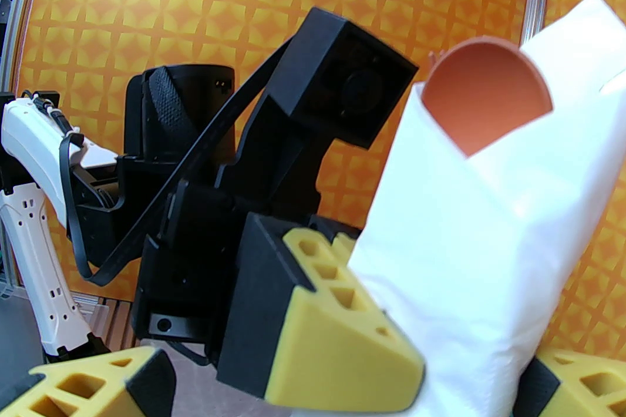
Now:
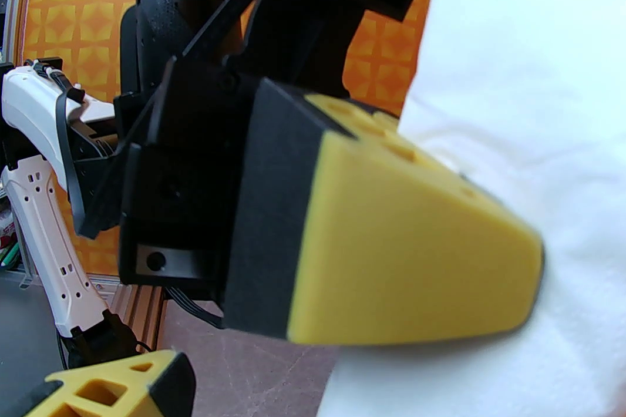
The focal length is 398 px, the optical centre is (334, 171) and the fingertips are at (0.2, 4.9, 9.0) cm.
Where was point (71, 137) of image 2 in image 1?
[73, 182]
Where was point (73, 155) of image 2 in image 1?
[75, 200]
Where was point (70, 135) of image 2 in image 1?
[72, 181]
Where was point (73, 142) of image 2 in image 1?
[74, 187]
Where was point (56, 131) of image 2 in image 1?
[59, 175]
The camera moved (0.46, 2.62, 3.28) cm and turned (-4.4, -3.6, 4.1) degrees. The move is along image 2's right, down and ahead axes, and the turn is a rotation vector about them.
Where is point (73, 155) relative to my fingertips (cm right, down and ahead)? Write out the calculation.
Match in image 1: (75, 200)
Lens distortion: small
With the camera's turn undone = (75, 200) rotated by (4.4, 3.6, -4.1) degrees = (112, 186)
Shift in x = 112 - 73 = 39 px
Pixels from centre = 112 - 334 = -222 px
Depth = (focal length * move right - pixels from centre * move ahead) / shift = (398 * 0.46 - (-222) * 3.28) / 39 = (183.08 - (-728.16)) / 39 = 911.24 / 39 = 23.4 cm
Right of the camera ~ -18.7 cm
Down from the camera ~ -1.2 cm
Offset = (right, down, depth) - fingertips = (-18.7, -1.2, 23.4) - (0.2, 4.9, 9.0) = (-18.9, -6.1, 14.4) cm
Would closing now pinch that exact spot? no
